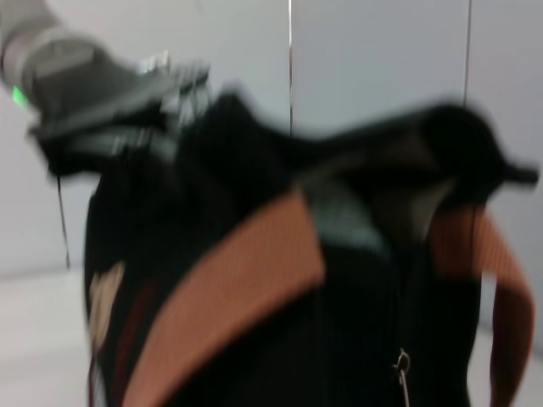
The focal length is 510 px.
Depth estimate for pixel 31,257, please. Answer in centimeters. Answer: 80.1 cm
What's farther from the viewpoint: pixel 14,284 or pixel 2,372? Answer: pixel 14,284
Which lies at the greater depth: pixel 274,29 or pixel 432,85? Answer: pixel 274,29
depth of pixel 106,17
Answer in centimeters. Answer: 77.5 cm
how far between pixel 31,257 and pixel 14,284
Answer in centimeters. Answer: 4.7 cm
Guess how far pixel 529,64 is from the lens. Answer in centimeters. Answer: 52.7 cm
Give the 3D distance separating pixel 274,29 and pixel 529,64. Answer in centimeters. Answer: 46.0 cm
